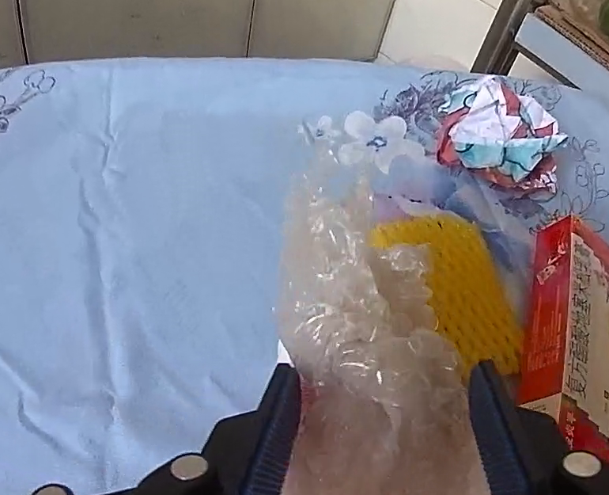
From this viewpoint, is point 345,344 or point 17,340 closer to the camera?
point 345,344

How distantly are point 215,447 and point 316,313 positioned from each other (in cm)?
4.6

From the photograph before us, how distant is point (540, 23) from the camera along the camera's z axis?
38.4cm

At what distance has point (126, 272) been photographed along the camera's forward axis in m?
0.195

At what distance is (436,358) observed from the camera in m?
0.115

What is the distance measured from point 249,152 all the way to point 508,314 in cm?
14.8

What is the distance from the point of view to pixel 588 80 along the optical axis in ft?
1.220

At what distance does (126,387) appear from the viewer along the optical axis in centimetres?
16.6

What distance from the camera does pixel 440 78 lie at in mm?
285

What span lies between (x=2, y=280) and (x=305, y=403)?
0.487 ft

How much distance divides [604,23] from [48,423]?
487mm

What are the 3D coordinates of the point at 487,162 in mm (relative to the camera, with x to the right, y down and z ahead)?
(94, -45, 237)

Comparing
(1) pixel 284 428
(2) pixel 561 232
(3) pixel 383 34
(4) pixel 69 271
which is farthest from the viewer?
(3) pixel 383 34

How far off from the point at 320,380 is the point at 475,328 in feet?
0.317

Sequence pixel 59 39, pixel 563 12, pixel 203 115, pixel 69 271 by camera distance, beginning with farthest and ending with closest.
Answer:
pixel 59 39
pixel 563 12
pixel 203 115
pixel 69 271

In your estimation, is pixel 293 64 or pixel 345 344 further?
pixel 293 64

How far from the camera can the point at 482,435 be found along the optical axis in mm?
95

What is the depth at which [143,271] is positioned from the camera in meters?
0.197

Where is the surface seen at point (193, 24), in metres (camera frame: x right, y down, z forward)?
(-0.194, -0.363, 0.732)

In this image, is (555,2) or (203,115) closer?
(203,115)

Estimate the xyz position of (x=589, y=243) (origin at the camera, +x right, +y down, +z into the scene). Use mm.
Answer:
(137, -2, 207)

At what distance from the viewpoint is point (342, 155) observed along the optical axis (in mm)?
256
